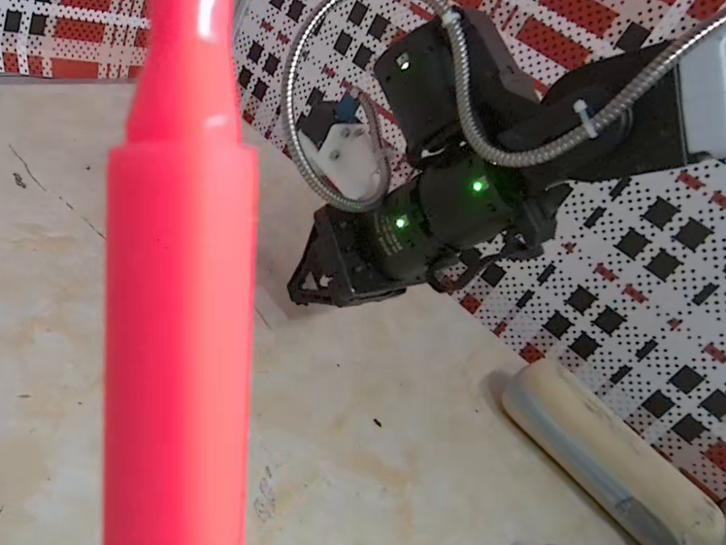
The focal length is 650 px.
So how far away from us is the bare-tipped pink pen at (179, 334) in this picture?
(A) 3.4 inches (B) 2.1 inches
(B) 2.1 inches
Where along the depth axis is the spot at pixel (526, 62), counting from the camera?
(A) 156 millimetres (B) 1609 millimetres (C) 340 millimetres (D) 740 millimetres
(D) 740 millimetres
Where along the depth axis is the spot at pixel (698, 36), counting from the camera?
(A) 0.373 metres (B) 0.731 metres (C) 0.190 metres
(A) 0.373 metres
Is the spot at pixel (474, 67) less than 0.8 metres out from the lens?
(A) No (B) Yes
(B) Yes
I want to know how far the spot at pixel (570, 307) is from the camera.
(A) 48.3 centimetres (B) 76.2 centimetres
(B) 76.2 centimetres
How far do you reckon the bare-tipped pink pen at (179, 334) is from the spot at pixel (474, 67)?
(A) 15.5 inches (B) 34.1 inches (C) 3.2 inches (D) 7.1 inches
(A) 15.5 inches
